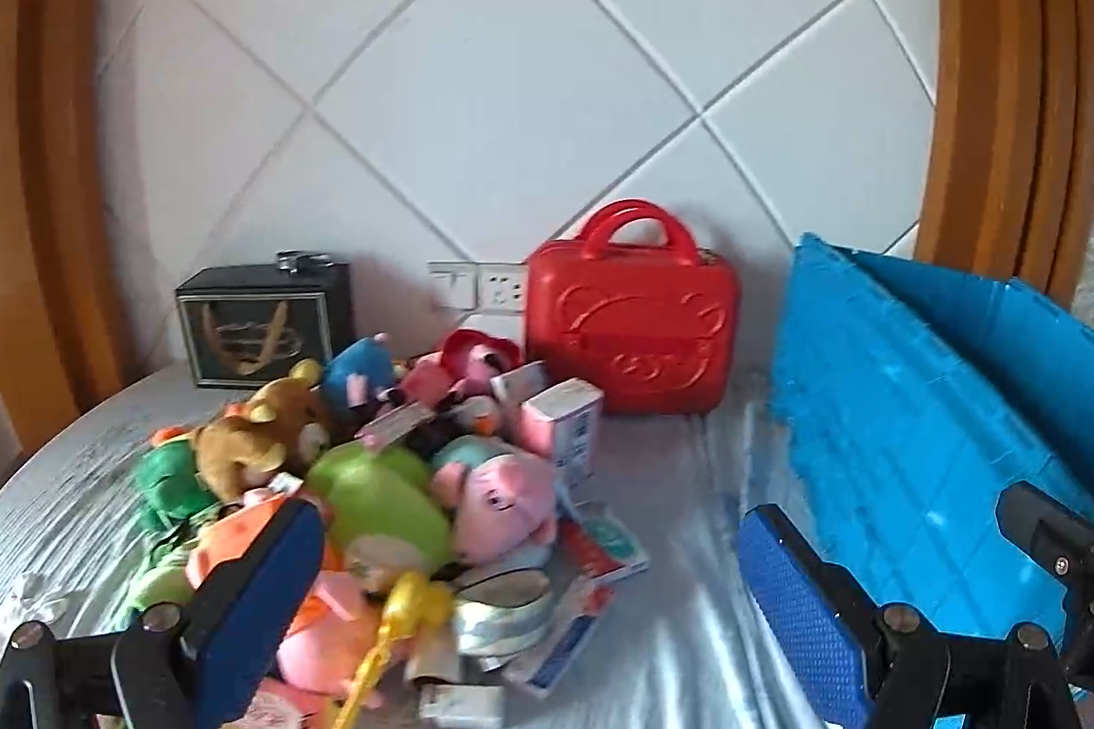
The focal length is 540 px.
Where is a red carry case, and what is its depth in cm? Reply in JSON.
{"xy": [642, 321], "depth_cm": 70.2}
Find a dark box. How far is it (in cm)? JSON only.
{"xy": [249, 321], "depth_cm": 74.9}
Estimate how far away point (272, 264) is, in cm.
83.1
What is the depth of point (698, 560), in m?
0.522
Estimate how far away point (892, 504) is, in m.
0.336
